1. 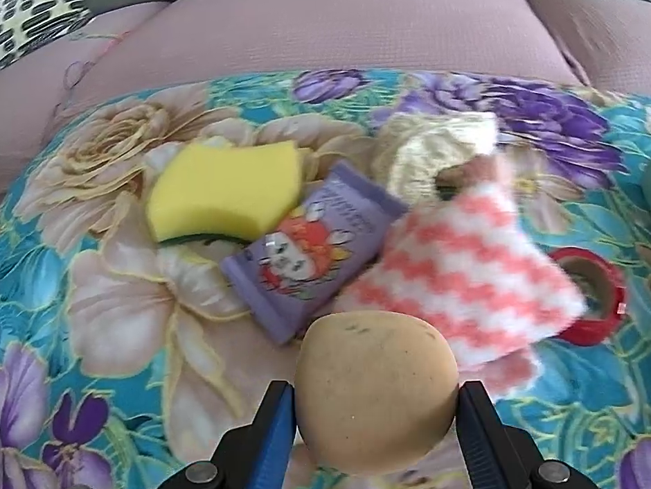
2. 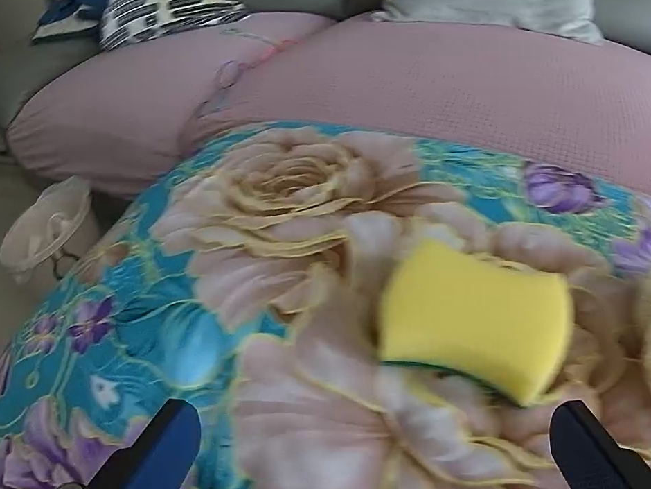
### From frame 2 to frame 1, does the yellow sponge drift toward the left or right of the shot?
left

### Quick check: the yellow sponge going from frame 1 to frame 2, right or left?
right

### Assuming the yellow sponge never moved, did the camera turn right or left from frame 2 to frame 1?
right

